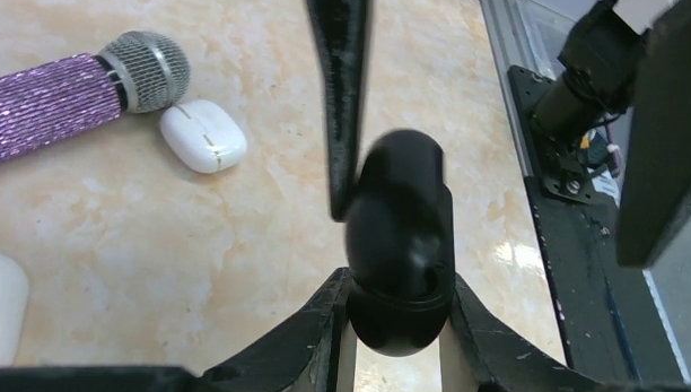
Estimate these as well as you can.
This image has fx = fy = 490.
How far is point <0, 293> from where the picture was taken in centimeters? Answer in JSON.
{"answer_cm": 23.2}
Tell me how far into the scene point <497, 107> sits, measured from the camera. Report lengths in centimeters. Answer in JSON.
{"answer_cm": 52.3}
Tell me the distance from the viewpoint to point <316, 129>. Report lengths in centimeters. Answer in JSON.
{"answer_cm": 40.2}
